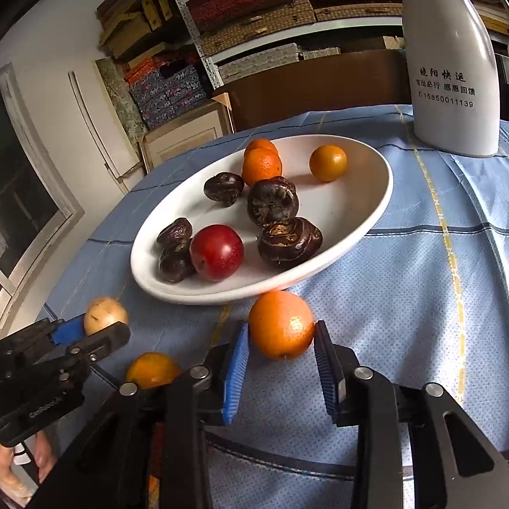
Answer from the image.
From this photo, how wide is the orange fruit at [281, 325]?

About 3.3 cm, judging by the image.

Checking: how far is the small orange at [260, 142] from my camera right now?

26.3 cm.

